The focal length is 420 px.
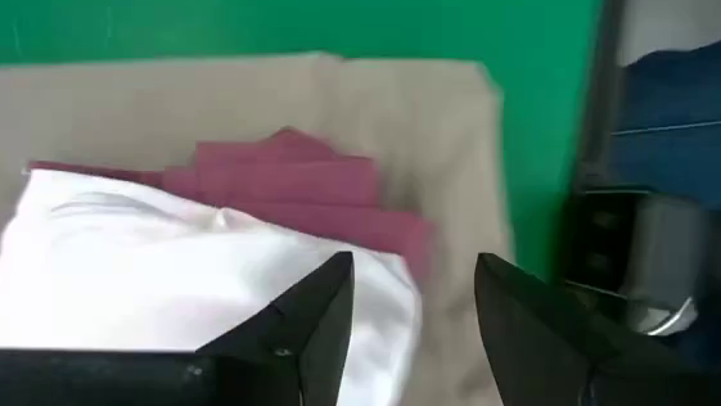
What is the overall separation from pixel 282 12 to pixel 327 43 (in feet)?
0.078

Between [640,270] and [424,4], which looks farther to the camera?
[424,4]

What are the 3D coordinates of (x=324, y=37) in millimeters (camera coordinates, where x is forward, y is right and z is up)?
(187, -16, 75)

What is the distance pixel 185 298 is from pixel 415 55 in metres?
0.142

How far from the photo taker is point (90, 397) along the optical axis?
0.120ft

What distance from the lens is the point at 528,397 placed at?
0.075 m

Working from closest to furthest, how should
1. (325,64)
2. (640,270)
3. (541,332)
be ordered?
(541,332) → (640,270) → (325,64)

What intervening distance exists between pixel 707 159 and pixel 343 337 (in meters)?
0.397

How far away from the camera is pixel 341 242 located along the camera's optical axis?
0.538 ft

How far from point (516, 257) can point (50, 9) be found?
0.755 feet

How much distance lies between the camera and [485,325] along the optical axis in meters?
0.095

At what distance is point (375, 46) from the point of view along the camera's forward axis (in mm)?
190

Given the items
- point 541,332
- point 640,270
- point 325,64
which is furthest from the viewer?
point 325,64

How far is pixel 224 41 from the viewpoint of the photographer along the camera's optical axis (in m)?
0.181

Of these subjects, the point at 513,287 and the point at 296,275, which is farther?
the point at 296,275

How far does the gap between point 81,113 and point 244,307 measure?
0.109 metres

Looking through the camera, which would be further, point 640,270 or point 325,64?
point 325,64

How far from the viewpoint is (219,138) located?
0.178 meters

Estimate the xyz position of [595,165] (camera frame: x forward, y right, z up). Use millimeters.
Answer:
(201, 115, 19)

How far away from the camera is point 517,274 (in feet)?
0.296

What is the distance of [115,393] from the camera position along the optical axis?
0.036 metres

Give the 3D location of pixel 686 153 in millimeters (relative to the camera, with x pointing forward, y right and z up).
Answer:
(348, 277, 42)

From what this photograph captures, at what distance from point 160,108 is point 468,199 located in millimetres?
141
